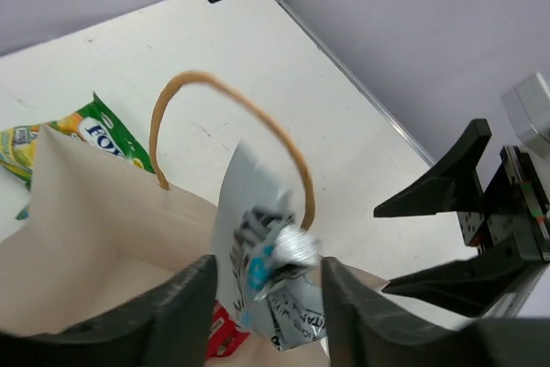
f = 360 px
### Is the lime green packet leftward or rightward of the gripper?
left

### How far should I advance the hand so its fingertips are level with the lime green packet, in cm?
About 29.3 cm, forward only.

